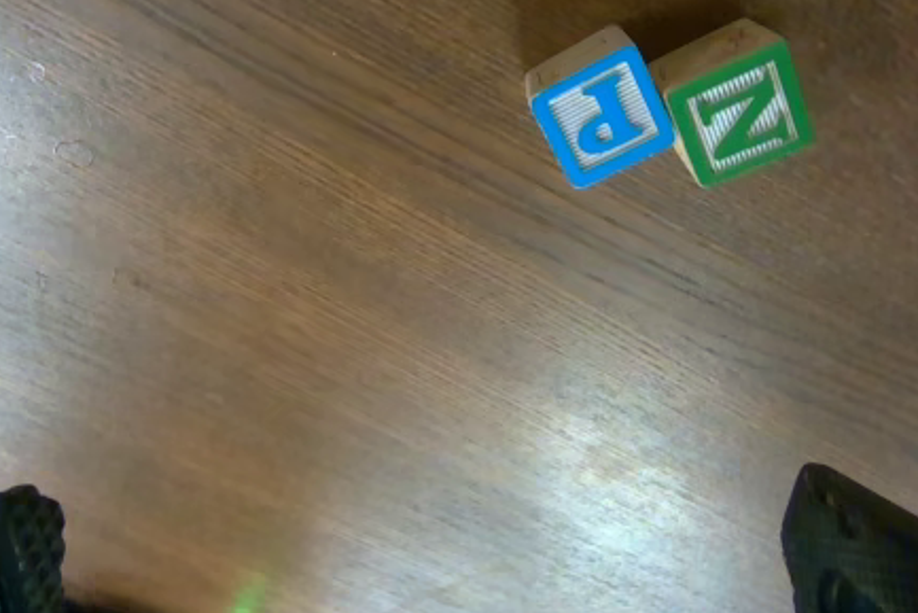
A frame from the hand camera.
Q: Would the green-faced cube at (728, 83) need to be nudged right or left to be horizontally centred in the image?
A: left
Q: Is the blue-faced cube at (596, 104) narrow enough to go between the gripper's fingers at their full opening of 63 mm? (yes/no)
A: yes
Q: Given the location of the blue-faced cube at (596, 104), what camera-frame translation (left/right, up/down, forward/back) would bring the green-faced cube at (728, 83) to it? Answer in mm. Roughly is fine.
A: left 32, down 4, forward 7
